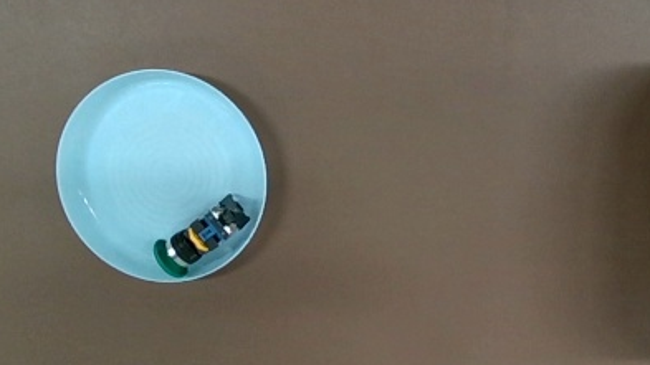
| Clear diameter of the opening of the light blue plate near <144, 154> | 6.6 inches |
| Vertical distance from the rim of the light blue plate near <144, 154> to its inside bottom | 0.6 inches |
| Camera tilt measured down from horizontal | 77 degrees |
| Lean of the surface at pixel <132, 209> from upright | 88 degrees |
